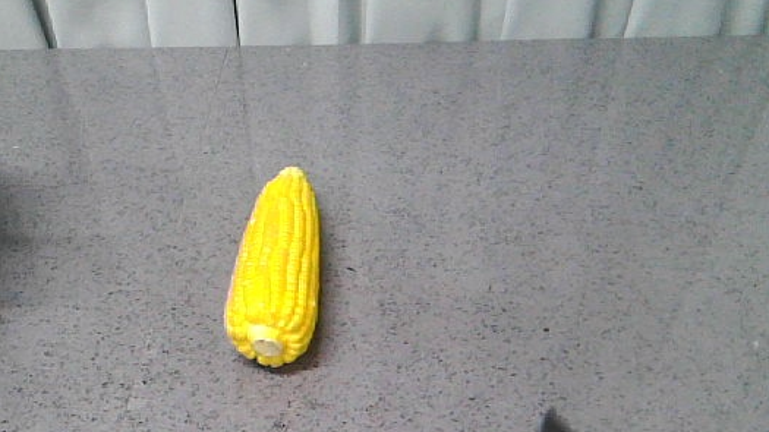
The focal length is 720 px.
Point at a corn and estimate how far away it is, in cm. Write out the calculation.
Location: (271, 303)
Endpoints: (238, 256), (318, 275)
Span in pixels = √((318 − 238)² + (275 − 256)²) = 82 px
True span ≈ 4.8 cm
Depth = focal length × true span / span in pixels = 720 × 4.8 / 82 = 42.1 cm
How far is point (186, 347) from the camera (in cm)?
42.9
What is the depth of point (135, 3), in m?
0.73
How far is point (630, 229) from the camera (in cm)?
49.7
